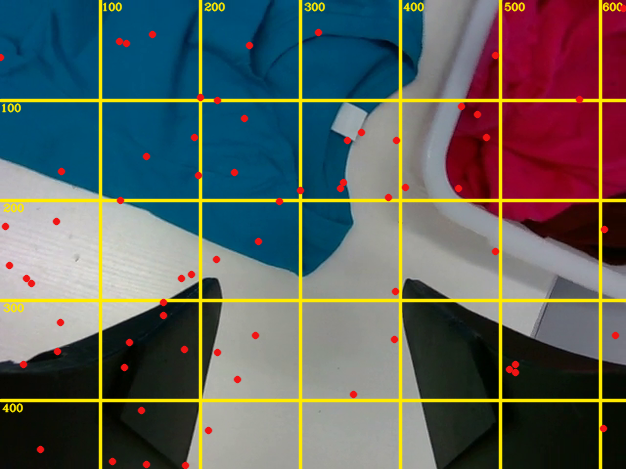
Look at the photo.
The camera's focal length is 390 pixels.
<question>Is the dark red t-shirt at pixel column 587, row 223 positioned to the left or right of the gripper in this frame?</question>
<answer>Right</answer>
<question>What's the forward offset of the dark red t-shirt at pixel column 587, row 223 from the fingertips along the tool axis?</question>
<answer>0.136 m</answer>
